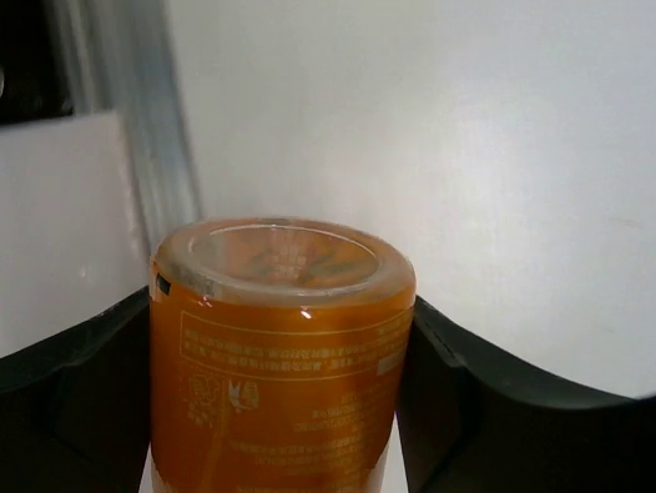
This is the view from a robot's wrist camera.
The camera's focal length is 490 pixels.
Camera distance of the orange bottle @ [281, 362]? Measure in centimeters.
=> 9.6 cm
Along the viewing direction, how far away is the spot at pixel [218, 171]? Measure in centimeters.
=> 24.1 cm
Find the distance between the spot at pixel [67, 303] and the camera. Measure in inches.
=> 9.3 in
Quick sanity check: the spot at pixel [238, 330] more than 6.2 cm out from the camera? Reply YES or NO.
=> YES
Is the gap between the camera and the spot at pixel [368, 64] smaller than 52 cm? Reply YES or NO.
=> YES
